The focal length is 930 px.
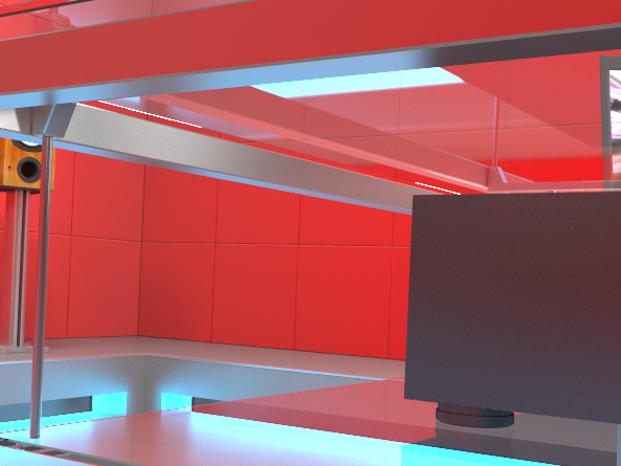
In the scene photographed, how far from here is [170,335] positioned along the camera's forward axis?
4783 millimetres

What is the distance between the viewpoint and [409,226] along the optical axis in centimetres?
409

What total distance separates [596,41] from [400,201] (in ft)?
2.07

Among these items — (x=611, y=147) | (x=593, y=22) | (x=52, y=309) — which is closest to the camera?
(x=593, y=22)

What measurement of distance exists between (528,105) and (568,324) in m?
0.14

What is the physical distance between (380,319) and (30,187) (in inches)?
62.9

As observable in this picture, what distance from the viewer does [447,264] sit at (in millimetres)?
628

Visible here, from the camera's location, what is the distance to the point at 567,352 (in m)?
0.58

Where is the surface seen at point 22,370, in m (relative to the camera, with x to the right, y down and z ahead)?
(-1.02, 0.49, 3.27)

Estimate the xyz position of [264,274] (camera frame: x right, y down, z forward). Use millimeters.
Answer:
(-223, 204, 4490)

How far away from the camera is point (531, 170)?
2.80 ft

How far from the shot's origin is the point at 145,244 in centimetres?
492

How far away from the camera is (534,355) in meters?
0.59

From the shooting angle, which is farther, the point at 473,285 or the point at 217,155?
the point at 217,155

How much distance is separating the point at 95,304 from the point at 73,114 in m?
4.22

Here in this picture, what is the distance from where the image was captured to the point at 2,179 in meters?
3.55

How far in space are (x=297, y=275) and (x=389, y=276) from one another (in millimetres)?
484

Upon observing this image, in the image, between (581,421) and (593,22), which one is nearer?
(593,22)

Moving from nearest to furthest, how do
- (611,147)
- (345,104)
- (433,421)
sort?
(345,104), (433,421), (611,147)

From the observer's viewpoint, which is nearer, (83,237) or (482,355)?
(482,355)

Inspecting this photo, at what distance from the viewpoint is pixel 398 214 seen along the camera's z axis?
4122 mm

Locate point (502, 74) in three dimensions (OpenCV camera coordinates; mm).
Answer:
(99, -81, 484)

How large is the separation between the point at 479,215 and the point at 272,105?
6.1 inches
